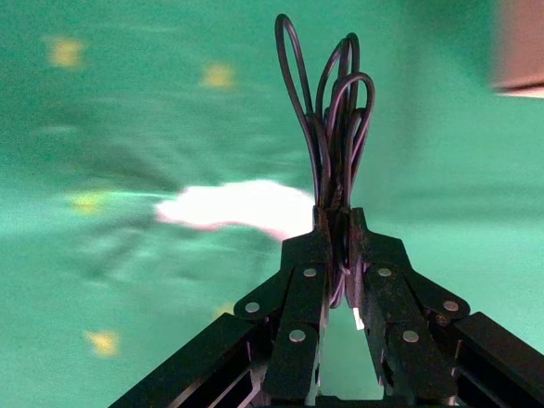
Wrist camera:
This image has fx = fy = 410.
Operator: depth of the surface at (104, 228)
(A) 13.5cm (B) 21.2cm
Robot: (B) 21.2cm
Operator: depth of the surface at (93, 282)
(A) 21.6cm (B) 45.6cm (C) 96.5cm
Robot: (A) 21.6cm
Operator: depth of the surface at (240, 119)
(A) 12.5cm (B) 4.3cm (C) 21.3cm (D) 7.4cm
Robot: (C) 21.3cm
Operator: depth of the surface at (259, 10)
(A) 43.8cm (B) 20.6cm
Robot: (B) 20.6cm
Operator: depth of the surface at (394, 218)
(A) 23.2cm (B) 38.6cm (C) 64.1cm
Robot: (A) 23.2cm
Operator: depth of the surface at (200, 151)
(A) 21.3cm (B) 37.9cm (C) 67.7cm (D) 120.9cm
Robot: (A) 21.3cm
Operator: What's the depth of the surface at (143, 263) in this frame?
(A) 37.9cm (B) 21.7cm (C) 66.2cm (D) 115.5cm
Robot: (B) 21.7cm
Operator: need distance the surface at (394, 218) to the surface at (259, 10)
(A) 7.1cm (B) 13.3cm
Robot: (B) 13.3cm
